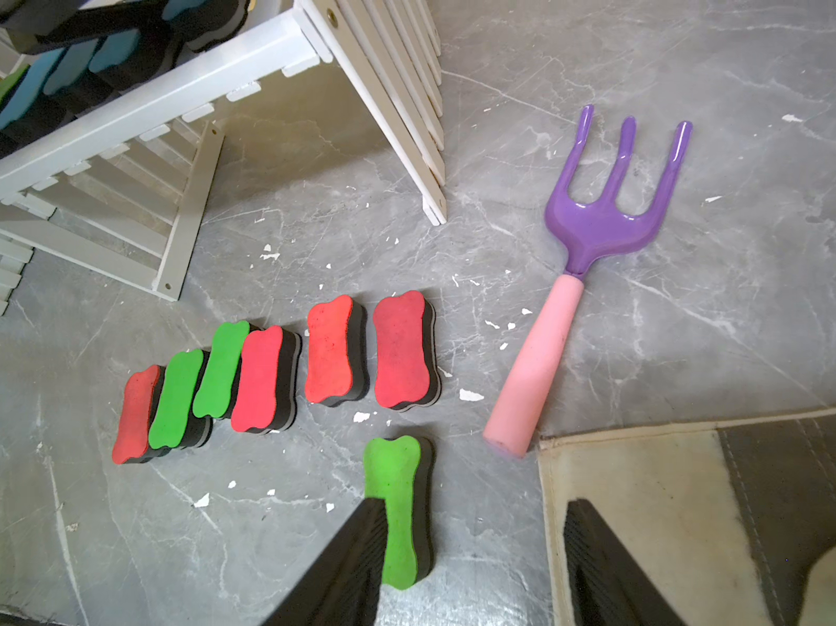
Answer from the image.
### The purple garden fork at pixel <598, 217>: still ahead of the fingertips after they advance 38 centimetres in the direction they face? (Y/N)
N

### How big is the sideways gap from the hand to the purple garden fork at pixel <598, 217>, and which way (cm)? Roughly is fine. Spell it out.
Right eight centimetres

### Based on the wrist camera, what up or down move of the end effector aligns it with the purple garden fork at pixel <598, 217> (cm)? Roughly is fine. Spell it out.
Up four centimetres

